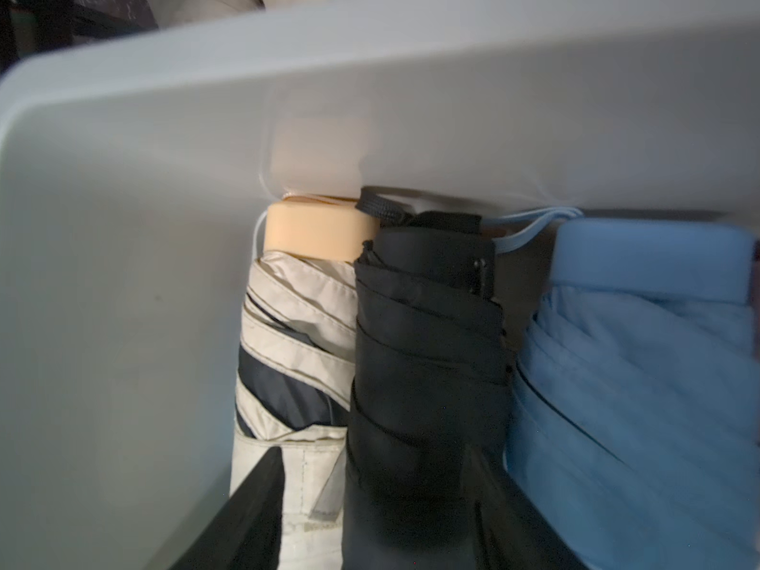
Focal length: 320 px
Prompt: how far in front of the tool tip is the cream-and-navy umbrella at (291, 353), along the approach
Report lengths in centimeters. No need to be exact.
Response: 4 centimeters

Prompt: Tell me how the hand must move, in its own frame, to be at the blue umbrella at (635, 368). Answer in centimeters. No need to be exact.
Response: right: 8 centimeters; up: 2 centimeters; forward: 2 centimeters

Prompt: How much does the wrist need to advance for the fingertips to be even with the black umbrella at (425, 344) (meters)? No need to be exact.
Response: 0.02 meters

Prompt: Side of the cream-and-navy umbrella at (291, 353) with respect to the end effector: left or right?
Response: left

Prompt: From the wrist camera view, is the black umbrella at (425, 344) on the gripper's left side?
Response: no

